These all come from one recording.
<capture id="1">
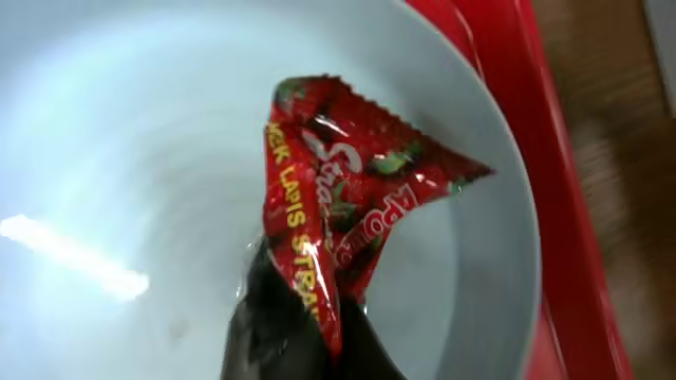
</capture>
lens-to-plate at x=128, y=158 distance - 100 millimetres
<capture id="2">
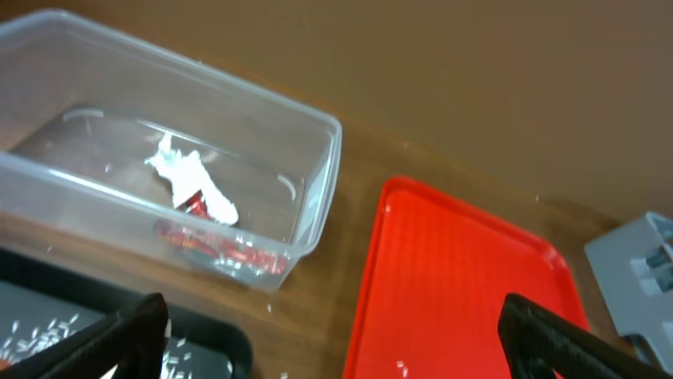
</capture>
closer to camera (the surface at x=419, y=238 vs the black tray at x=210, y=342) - the black tray at x=210, y=342
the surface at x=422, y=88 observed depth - 525 millimetres
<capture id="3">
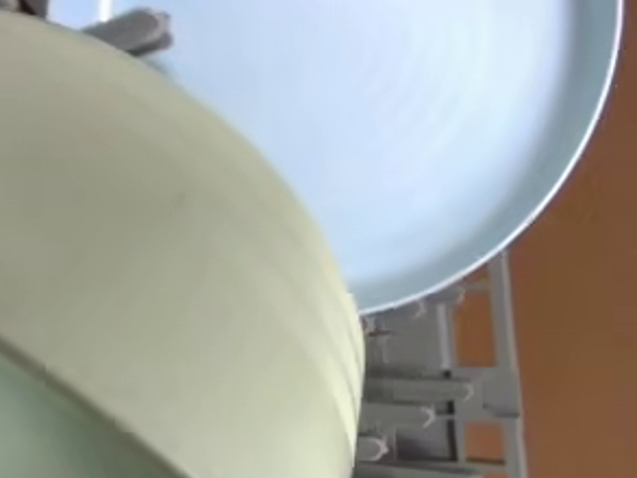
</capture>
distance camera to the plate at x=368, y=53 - 247 millimetres
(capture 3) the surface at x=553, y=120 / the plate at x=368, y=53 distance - 66 millimetres
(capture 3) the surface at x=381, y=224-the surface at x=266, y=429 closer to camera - the surface at x=266, y=429
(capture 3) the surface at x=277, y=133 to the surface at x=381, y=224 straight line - 50 millimetres
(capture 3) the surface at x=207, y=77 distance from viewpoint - 254 millimetres
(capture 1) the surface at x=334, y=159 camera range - 89 millimetres
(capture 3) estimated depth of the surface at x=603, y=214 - 455 millimetres
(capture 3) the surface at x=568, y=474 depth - 460 millimetres
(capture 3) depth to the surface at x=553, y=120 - 231 millimetres
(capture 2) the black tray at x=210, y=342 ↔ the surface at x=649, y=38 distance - 606 millimetres
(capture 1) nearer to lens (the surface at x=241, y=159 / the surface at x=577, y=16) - the surface at x=241, y=159
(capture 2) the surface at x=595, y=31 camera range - 433 millimetres
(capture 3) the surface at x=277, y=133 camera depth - 253 millimetres
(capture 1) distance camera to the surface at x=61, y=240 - 97 millimetres
